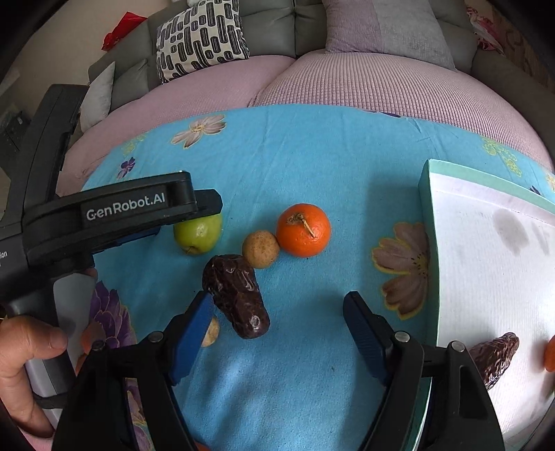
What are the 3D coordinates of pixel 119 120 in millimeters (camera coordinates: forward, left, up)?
(525, 573, 429)

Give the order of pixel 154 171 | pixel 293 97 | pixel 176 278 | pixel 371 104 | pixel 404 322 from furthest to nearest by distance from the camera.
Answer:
pixel 293 97 > pixel 371 104 > pixel 154 171 > pixel 176 278 > pixel 404 322

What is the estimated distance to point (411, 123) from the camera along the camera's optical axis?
0.634ft

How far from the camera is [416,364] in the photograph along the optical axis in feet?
0.164

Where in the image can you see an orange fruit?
[550,354]

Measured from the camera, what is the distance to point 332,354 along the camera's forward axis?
10.6 centimetres

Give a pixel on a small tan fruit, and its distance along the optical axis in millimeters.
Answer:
(260,249), 134 millimeters

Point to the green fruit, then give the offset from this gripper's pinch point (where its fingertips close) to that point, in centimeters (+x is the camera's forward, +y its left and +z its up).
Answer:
(198, 232), offset (1.6, 5.7, 4.1)

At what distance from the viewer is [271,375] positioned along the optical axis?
10.6cm

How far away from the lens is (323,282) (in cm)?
13.1

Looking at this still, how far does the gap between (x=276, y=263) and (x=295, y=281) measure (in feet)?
0.061

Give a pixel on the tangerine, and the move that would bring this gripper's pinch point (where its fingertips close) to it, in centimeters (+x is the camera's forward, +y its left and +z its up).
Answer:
(304, 230), offset (-0.4, -1.5, 4.2)

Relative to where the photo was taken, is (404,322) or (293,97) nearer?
(404,322)

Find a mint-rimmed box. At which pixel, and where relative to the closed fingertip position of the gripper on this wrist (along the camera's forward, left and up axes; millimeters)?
(427, 194), offset (-7, -107, 68)

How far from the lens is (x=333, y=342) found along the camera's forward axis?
11.0cm

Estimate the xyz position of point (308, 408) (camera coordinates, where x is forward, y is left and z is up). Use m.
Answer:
(0.091, -0.018, -0.096)

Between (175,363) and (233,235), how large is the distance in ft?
0.372

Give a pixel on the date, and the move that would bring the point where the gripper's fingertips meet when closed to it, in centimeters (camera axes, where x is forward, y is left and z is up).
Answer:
(236, 298), offset (-1.4, 2.4, 0.2)

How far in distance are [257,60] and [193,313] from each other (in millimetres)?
753

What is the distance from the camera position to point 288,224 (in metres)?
0.130

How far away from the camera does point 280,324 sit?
0.400 feet

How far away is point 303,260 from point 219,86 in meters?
0.480

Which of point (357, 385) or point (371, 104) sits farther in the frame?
point (371, 104)
